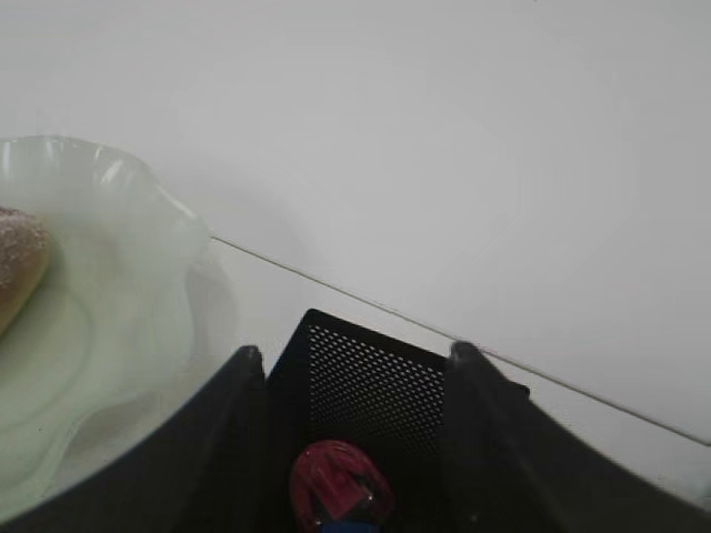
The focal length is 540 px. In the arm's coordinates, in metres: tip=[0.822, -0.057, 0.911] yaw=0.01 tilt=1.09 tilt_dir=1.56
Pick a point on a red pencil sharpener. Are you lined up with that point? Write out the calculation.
Red pencil sharpener: at (339, 486)
Where the gripper would land if lowered straight down: (334, 495)
Offset right in the picture: about 0.003 m
Offset up in the picture: about 0.003 m
Picture right, in the arm's axes = (cos(yaw), sin(yaw)) = (cos(0.01), sin(0.01)) = (1.000, 0.010)
Picture up, in the arm's axes = (-sin(yaw), cos(yaw)) = (-0.010, 1.000)
Move = offset right * picture right + offset up * picture up = 0.003 * (1.000, 0.010) + 0.003 * (-0.010, 1.000) = (0.003, 0.003) m
Target = tip + move = (0.822, -0.057) + (0.003, 0.003) = (0.825, -0.054) m
Distance to move = sqrt(0.003^2 + 0.003^2) = 0.004 m
Lined up (within 0.02 m)? 0.004 < 0.02, so yes
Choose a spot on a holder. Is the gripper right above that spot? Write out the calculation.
Holder: at (378, 379)
Where the gripper would land if lowered straight down: (334, 495)
Offset right in the picture: about 0.013 m
Offset up in the picture: about 0.022 m
Picture right, in the arm's axes = (cos(yaw), sin(yaw)) = (cos(0.01), sin(0.01)) = (1.000, 0.010)
Picture up, in the arm's axes = (-sin(yaw), cos(yaw)) = (-0.010, 1.000)
Move = offset right * picture right + offset up * picture up = 0.013 * (1.000, 0.010) + 0.022 * (-0.010, 1.000) = (0.013, 0.022) m
Target = tip + move = (0.822, -0.057) + (0.013, 0.022) = (0.835, -0.035) m
Distance to move = sqrt(0.013^2 + 0.022^2) = 0.026 m
Lined up (within 0.02 m)? 0.026 >= 0.02, so no
